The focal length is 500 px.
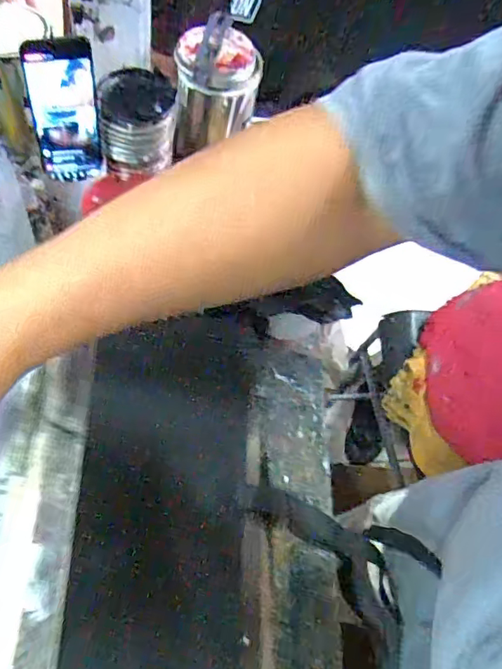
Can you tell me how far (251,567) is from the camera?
0.530 m

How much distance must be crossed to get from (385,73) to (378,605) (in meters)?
0.499

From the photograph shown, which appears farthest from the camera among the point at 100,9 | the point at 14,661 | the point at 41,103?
the point at 100,9

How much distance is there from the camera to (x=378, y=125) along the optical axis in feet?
0.873

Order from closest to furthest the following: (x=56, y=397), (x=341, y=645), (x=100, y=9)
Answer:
1. (x=56, y=397)
2. (x=341, y=645)
3. (x=100, y=9)

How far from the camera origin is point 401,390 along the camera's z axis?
0.895 meters

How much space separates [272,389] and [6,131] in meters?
0.553

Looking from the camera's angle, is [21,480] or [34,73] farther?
[34,73]

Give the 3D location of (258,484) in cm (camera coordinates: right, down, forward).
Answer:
(0.7, 17.6, 56.8)

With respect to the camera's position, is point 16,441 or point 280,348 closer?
point 16,441

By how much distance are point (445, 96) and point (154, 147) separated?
1.593ft

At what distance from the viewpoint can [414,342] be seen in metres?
0.999

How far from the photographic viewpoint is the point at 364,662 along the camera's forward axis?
0.506 meters

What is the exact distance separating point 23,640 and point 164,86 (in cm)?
63.5

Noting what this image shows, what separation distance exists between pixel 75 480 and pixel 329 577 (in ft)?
1.226

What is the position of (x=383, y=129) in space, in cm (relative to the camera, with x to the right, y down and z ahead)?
(5.9, -9.5, 26.5)

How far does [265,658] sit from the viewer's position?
48.2 centimetres

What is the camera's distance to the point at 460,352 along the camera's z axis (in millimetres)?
904

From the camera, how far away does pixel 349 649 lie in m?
0.511

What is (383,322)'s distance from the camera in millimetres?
1040

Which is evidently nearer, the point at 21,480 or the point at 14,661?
the point at 14,661

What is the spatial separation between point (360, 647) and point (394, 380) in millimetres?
486

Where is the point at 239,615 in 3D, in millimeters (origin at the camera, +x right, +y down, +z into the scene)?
(-12, 298, 501)
